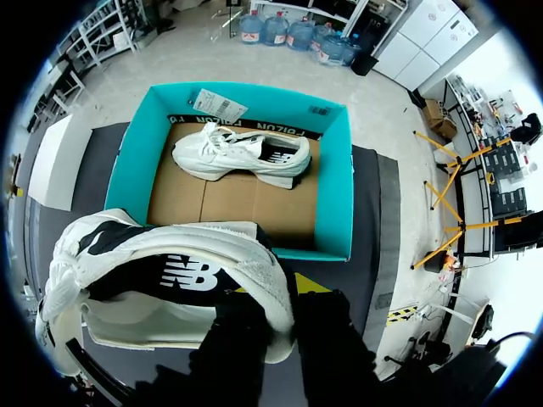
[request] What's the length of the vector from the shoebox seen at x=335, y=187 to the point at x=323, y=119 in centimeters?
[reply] 15.1 centimetres.
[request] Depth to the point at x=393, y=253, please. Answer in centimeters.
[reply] 43.6 centimetres.
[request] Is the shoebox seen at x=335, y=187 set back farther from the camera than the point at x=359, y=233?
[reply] No.
